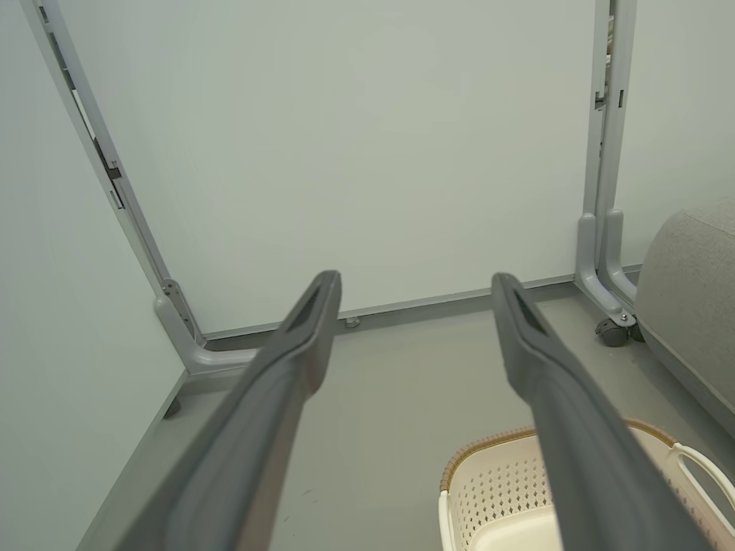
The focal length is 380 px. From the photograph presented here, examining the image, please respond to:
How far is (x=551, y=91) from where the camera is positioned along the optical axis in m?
0.708

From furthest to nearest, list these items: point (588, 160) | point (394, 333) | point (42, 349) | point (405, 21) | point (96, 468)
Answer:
point (394, 333) → point (588, 160) → point (405, 21) → point (96, 468) → point (42, 349)

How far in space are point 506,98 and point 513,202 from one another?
0.219 m

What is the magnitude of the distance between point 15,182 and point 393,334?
736 millimetres

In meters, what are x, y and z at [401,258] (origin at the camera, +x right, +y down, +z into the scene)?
(0.079, -0.040, 0.872)

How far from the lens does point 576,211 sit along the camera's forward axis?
82.2 centimetres

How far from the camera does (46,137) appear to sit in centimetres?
56.8

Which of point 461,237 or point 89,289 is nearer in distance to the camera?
point 89,289

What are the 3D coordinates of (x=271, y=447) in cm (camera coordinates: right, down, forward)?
(-1.7, 3.0, 6.9)

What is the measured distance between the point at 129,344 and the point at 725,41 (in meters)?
1.278

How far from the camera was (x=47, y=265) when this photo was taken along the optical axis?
1.811 feet

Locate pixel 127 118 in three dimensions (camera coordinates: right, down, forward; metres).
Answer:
(-0.449, -0.295, 0.730)

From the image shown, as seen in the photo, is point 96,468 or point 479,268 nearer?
point 96,468

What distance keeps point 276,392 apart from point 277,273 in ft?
2.730

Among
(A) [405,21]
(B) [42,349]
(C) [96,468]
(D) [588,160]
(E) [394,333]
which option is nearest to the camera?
(B) [42,349]

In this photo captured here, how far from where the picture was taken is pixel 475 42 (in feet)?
2.200

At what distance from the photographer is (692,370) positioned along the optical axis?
0.532m

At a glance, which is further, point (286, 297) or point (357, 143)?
point (286, 297)

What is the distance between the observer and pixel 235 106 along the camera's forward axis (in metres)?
0.722

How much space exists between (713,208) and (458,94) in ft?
1.560

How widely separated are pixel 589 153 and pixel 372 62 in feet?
1.621

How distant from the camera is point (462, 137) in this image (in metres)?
0.750

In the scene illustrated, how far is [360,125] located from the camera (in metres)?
0.739
